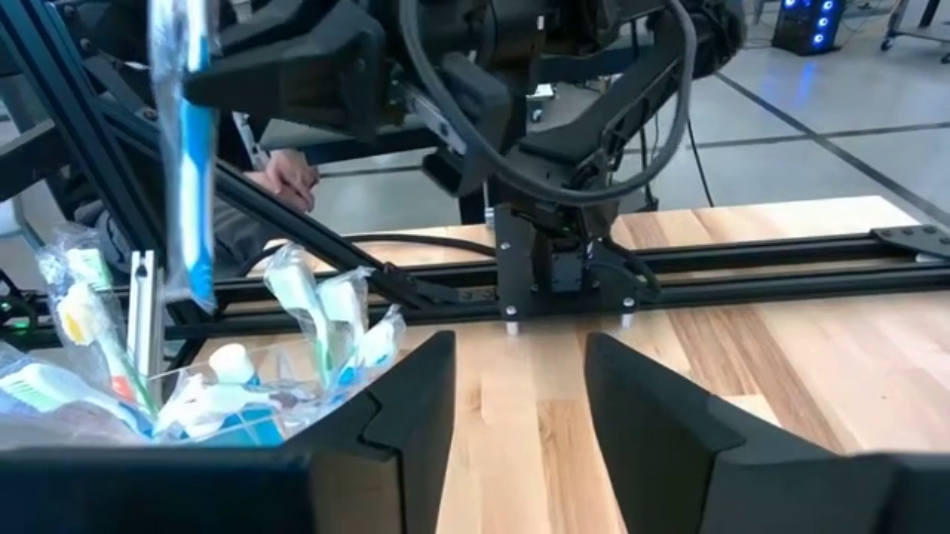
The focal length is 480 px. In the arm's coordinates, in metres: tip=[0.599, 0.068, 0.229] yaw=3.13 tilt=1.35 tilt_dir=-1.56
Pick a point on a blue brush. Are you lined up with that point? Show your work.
Blue brush: pixel (187, 149)
Going straight down, the gripper lands: below the picture
Error right in the picture ≈ -0.126 m
Error up in the picture ≈ 0.111 m
Picture right, in the arm's axes = (cos(yaw), sin(yaw)) = (cos(3.13), sin(3.13)) = (-1.000, 0.012)
Picture up, in the arm's axes = (-sin(yaw), cos(yaw)) = (-0.012, -1.000)
Move = error right · picture right + error up · picture up = -0.126 · (-1.000, 0.012) + 0.111 · (-0.012, -1.000) = (0.125, -0.113) m
New position = tip + move = (0.599, 0.068) + (0.125, -0.113) = (0.724, -0.045) m
Distance to move = √(0.125² + (-0.113)²) = 0.169 m
Lined up (within 0.02 m)? 0.169 ≥ 0.02, so no
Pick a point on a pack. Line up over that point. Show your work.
Pack: pixel (195, 377)
Going straight down, the gripper lands: below the picture
Error right in the picture ≈ -0.207 m
Error up in the picture ≈ 0.140 m
Picture right, in the arm's axes = (cos(yaw), sin(yaw)) = (cos(3.13), sin(3.13)) = (-1.000, 0.012)
Picture up, in the arm's axes = (-sin(yaw), cos(yaw)) = (-0.012, -1.000)
Move = error right · picture right + error up · picture up = -0.207 · (-1.000, 0.012) + 0.140 · (-0.012, -1.000) = (0.205, -0.142) m
New position = tip + move = (0.599, 0.068) + (0.205, -0.142) = (0.804, -0.074) m
Distance to move = √(0.205² + (-0.142)²) = 0.249 m
Lined up before the move (within 0.02 m)? 0.249 ≥ 0.02, so no
